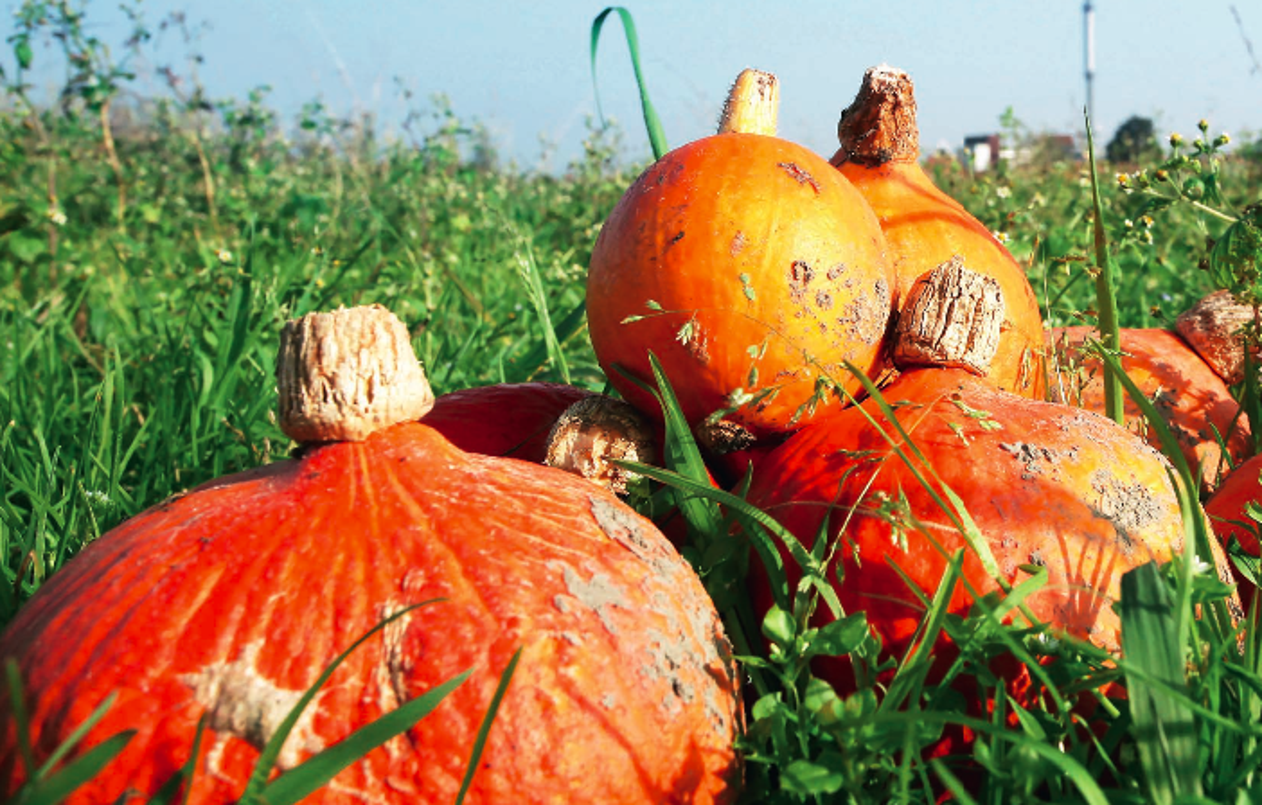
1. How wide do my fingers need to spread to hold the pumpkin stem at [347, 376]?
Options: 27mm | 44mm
44mm
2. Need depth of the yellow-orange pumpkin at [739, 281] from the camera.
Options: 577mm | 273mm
577mm
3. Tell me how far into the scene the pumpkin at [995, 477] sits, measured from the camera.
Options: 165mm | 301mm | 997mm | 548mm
548mm
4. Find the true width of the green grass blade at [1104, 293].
8mm
